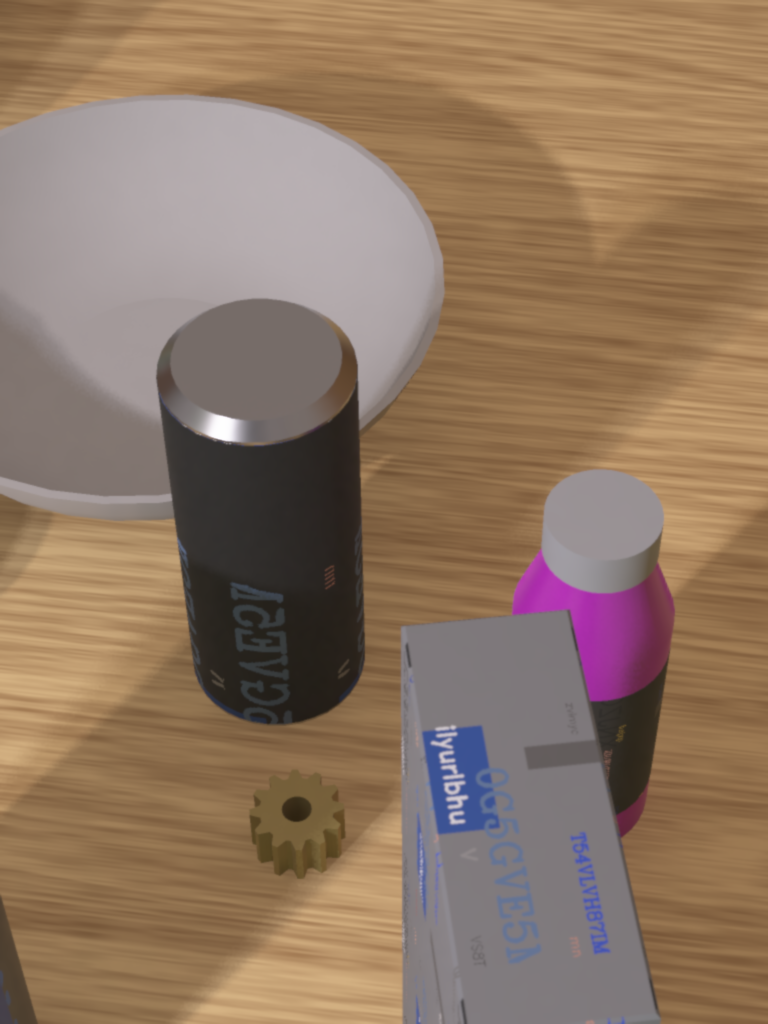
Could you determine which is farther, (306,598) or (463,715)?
(306,598)

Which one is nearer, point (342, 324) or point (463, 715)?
point (463, 715)

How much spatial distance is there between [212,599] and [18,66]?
34.2 cm

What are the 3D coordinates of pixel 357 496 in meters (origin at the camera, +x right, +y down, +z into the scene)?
(-0.007, -0.004, 0.579)

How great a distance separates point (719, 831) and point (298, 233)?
271 millimetres

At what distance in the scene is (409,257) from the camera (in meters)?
0.713

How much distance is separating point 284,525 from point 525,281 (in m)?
0.233

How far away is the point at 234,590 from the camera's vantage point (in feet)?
1.909

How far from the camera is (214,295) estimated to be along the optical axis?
29.57 inches

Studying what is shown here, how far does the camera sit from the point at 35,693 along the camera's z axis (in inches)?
25.32

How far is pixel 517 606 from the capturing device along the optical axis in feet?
1.805

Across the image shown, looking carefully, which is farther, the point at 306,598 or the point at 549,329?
the point at 549,329

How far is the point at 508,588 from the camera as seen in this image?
0.668 m

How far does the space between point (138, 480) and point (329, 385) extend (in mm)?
167

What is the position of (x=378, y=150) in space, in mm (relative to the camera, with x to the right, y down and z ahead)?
(-2, -140, 810)

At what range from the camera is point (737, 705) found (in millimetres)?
638

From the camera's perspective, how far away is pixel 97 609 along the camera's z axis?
2.179 feet
